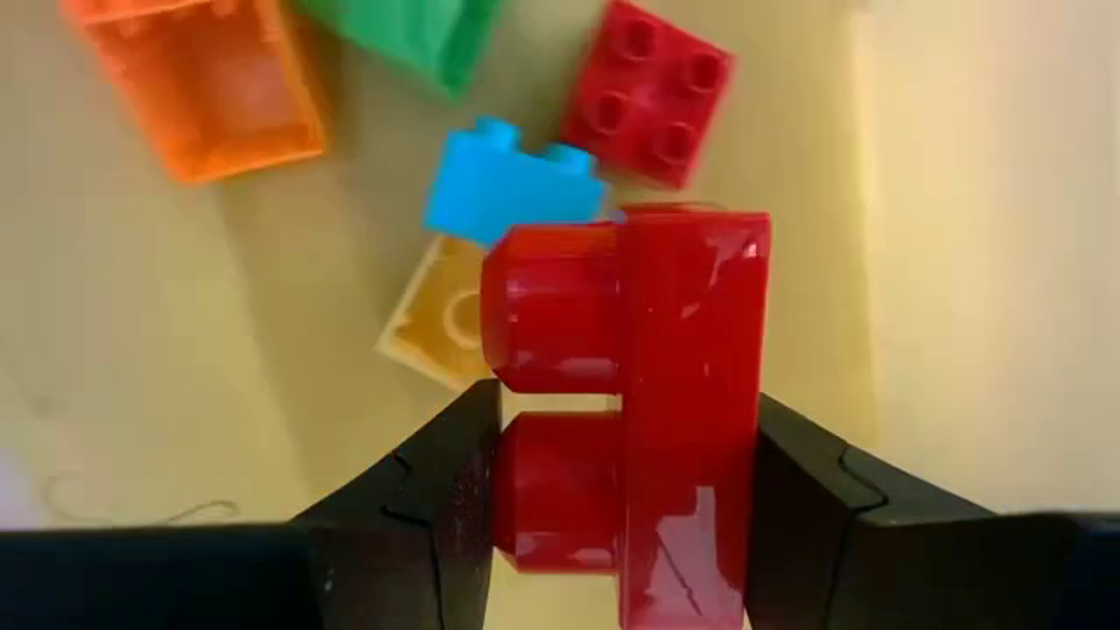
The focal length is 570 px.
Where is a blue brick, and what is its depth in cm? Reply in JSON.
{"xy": [503, 189], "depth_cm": 11.2}
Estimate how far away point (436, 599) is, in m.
0.062
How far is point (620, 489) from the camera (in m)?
0.082
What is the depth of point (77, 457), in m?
0.141
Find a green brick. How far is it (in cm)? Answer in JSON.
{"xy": [429, 34], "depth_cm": 10.4}
